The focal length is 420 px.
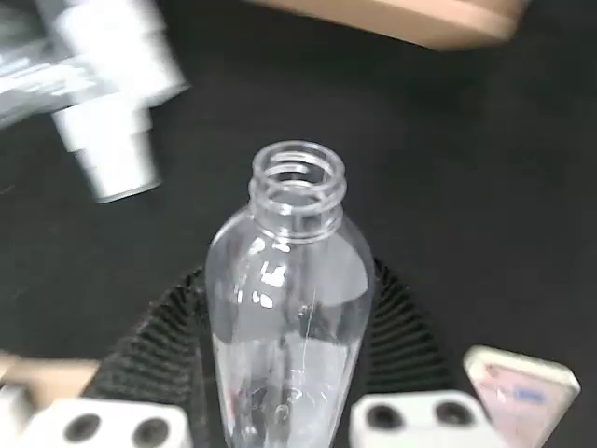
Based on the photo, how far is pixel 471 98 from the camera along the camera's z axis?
216 millimetres

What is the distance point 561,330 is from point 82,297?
284mm

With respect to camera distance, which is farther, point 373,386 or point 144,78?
point 144,78

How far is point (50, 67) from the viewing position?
17.2 centimetres

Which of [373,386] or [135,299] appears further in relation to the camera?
[135,299]

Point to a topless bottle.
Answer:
(289, 279)

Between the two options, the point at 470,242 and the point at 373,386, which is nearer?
the point at 373,386

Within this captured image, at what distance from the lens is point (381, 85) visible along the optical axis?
0.208 meters

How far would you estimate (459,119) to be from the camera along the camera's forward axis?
219mm

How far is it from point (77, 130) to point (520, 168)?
222 mm

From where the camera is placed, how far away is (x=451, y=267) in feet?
0.799

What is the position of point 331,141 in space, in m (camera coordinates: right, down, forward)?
(0.019, -0.039, 0.212)

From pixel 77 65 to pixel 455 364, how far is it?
0.174 meters

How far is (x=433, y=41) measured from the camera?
0.159 m

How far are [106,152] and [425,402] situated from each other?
0.163 meters

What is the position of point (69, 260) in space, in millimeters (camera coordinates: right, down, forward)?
(-110, 20, 209)

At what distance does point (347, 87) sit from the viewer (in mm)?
206

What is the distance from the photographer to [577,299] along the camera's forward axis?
0.265 m
